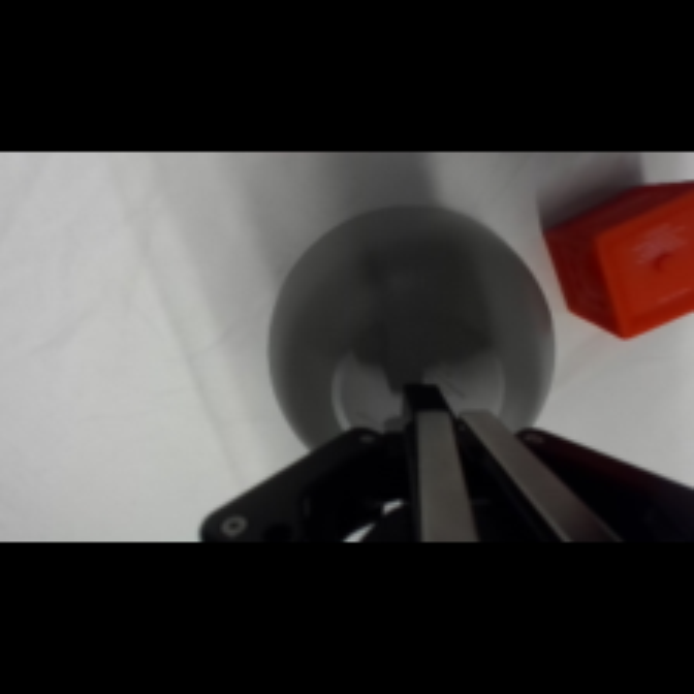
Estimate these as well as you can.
Operator: Quick one: depth of the spot at (261,178)?
Robot: 20.8 centimetres
Operator: Can you tell if the spot at (150,342) is more than 20 centimetres away from the camera? Write 1 for yes and 0 for no.
Robot: 1
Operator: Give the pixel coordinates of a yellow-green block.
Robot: I'd need a view that shows the yellow-green block, and this one doesn't.
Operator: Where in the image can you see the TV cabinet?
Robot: The camera can't see the TV cabinet from here.
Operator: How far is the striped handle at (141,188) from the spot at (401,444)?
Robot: I can't find the striped handle in this picture.
